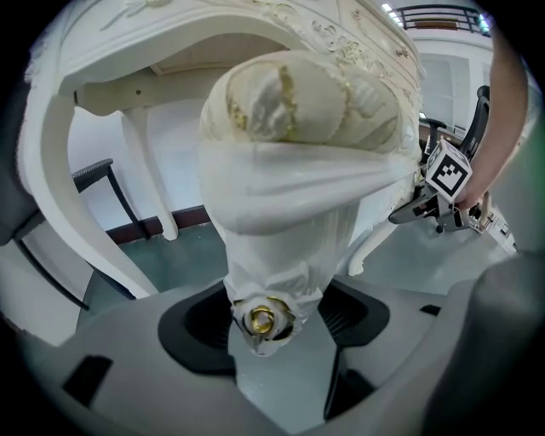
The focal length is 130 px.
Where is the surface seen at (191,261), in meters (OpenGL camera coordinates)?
(-0.305, -0.160, -0.410)

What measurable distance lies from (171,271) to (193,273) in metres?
0.091

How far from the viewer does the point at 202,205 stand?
1.813ft

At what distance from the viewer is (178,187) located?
18.41 inches

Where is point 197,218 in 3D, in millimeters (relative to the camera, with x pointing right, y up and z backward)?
(-371, -6, -561)

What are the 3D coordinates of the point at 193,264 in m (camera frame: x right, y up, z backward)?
(-0.289, -0.169, -0.400)

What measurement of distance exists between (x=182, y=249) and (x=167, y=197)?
24.1 cm

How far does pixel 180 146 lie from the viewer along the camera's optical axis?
15.53 inches

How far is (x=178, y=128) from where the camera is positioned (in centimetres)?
35.3

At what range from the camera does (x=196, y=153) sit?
1.430 feet

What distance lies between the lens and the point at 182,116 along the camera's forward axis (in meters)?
0.336

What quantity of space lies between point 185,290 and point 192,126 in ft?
1.862

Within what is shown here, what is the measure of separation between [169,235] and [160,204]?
141 millimetres

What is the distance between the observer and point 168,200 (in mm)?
471

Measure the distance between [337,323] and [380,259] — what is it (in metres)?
0.575

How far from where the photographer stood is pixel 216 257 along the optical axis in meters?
0.436

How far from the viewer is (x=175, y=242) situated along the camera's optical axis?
18.32 inches
